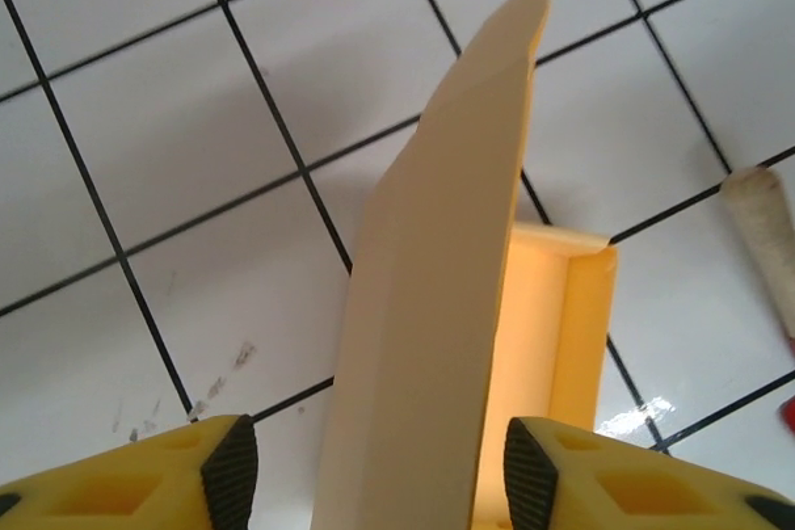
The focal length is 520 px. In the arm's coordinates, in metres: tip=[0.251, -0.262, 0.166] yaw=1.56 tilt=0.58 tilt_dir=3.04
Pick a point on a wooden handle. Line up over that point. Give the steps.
Wooden handle: pixel (752, 192)
Spot straight below the gripper: (358, 358)
Gap right in the picture ≈ 0.169 m
Gap up in the picture ≈ 0.075 m
Picture right, in the arm's axes = (cos(yaw), sin(yaw)) = (cos(1.56), sin(1.56)) = (0.011, 1.000)
Picture up, in the arm's axes = (-sin(yaw), cos(yaw)) = (-1.000, 0.011)
Move = gap right × picture right + gap up × picture up = 0.169 × (0.011, 1.000) + 0.075 × (-1.000, 0.011) = (-0.073, 0.170) m
New position = tip + move = (0.251, -0.262) + (-0.073, 0.170) = (0.178, -0.092) m
Distance to move = √((-0.073)² + 0.170²) = 0.185 m
Already lined up (within 0.02 m)? 0.185 ≥ 0.02, so no
